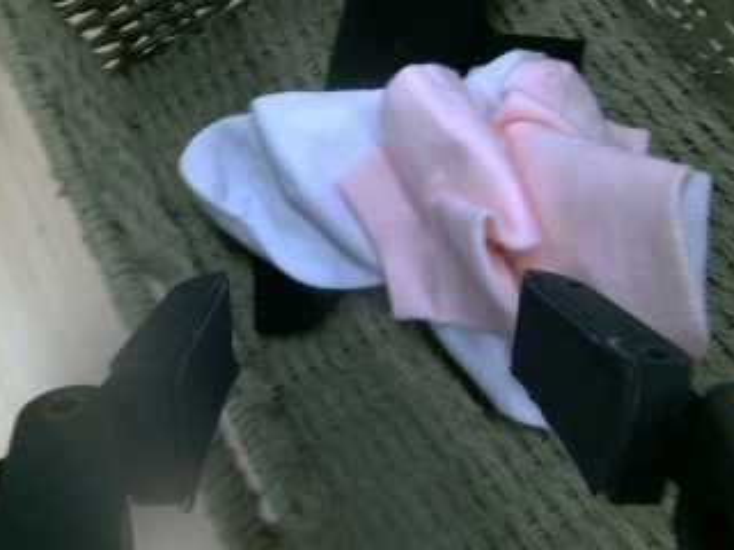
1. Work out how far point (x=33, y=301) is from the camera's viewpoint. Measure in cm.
23.6 cm.
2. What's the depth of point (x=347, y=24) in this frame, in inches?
9.9 in.
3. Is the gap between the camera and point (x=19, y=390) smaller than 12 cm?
Nope.
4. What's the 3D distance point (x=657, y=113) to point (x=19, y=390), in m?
0.328 m.
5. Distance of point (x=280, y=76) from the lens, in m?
0.252 m.
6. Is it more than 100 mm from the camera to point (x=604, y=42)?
Yep.
